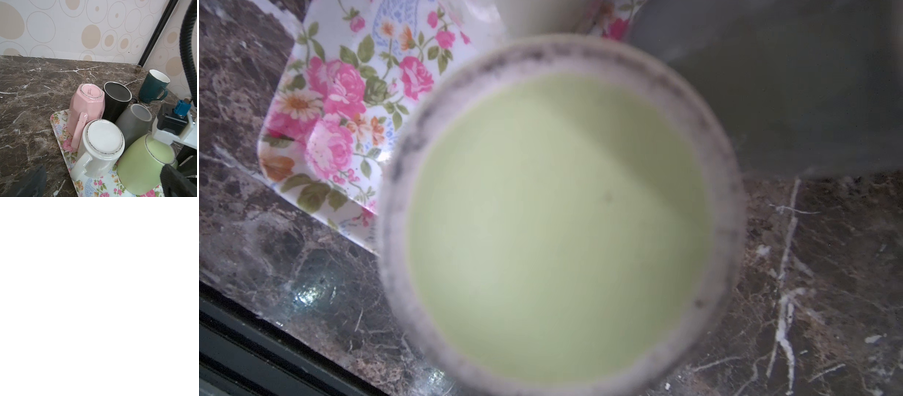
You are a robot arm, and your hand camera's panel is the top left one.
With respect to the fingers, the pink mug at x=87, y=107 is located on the left.
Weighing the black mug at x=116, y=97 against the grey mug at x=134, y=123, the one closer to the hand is the grey mug.
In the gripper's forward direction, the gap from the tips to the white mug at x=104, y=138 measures 0.105 m.
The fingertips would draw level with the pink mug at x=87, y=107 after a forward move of 0.146 m.
